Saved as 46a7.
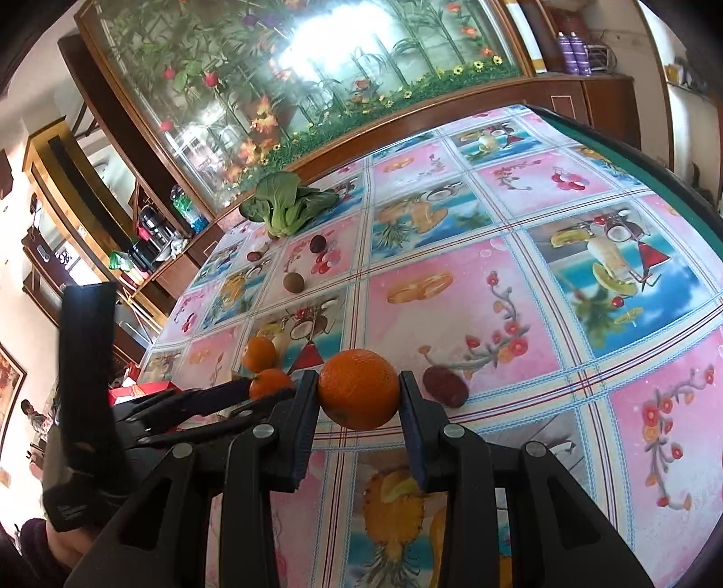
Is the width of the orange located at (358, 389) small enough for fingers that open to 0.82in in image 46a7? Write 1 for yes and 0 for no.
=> 0
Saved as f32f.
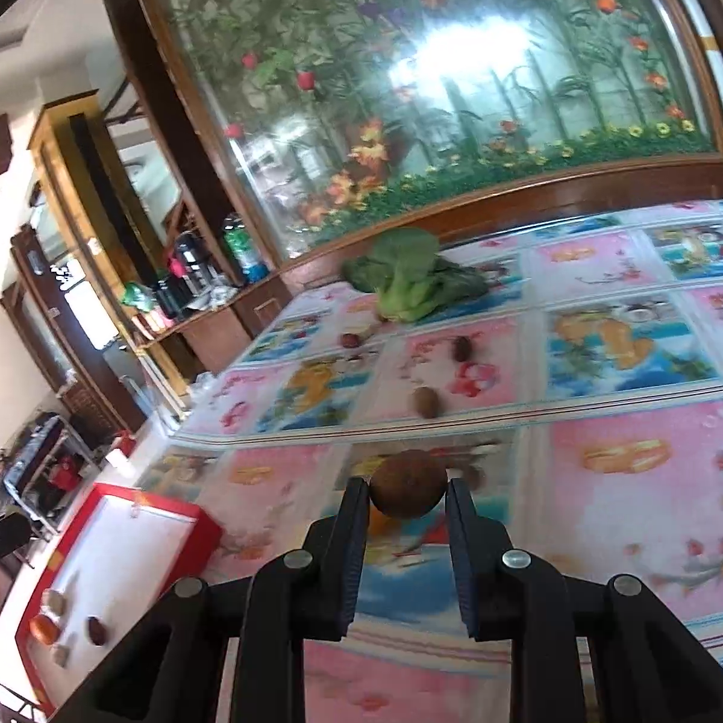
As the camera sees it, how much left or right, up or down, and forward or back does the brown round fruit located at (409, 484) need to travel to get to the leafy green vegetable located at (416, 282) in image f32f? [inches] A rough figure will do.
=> right by 0in, then up by 6in, then forward by 10in
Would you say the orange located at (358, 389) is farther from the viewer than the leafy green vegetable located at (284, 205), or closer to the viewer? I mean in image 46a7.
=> closer
